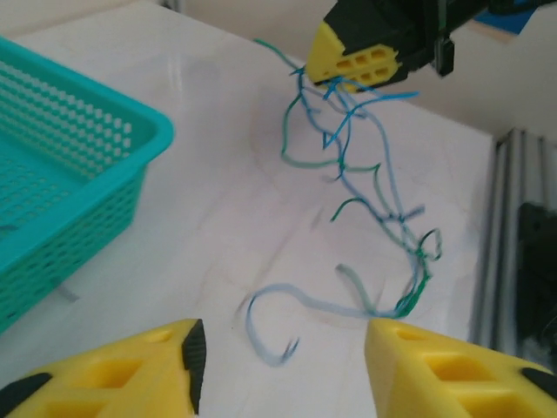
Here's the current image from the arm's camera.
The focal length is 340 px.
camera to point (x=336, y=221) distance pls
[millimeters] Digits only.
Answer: 366
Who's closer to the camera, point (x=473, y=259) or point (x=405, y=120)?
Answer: point (x=473, y=259)
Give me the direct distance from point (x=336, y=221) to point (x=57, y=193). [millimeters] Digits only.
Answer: 277
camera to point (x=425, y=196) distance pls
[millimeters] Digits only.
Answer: 418
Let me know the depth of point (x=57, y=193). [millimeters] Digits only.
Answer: 323
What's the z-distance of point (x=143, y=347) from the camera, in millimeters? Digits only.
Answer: 74
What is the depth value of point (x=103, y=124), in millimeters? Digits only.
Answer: 292
